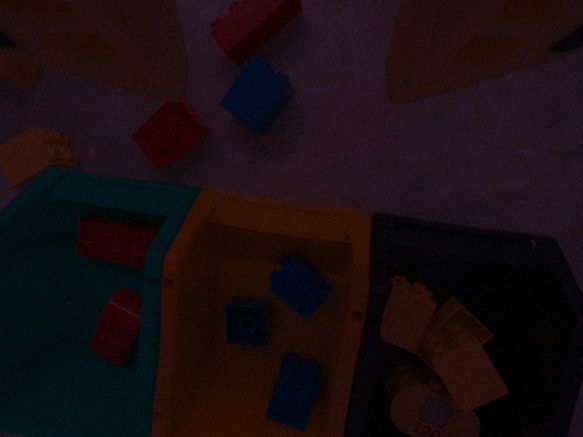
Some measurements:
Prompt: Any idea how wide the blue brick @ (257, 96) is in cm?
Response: 4.0

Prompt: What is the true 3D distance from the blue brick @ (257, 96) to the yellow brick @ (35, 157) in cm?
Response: 17.5

